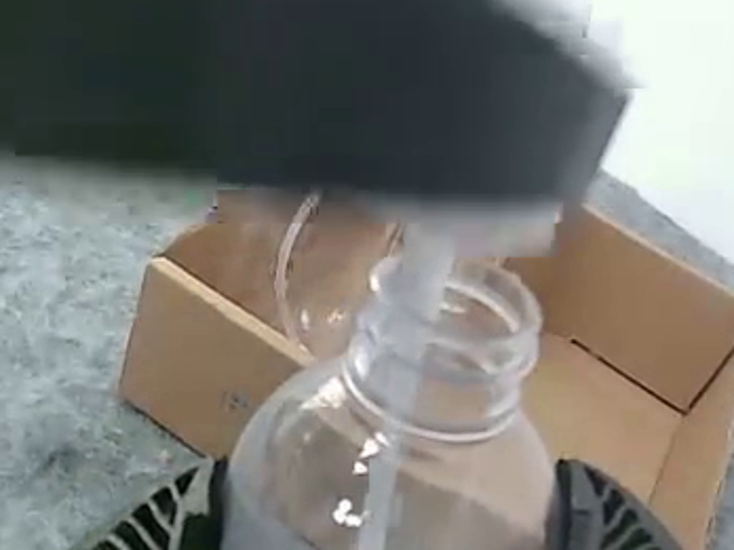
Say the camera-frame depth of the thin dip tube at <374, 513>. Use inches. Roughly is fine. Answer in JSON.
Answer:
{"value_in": 5}
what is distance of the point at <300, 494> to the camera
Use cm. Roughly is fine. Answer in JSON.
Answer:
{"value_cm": 12}
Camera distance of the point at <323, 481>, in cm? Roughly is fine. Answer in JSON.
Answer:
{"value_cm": 12}
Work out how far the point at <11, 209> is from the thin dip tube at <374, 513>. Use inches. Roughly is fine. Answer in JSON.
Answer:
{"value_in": 9}
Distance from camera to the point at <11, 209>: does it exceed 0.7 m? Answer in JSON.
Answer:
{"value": false}
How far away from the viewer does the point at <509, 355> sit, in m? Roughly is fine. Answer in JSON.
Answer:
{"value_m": 0.11}
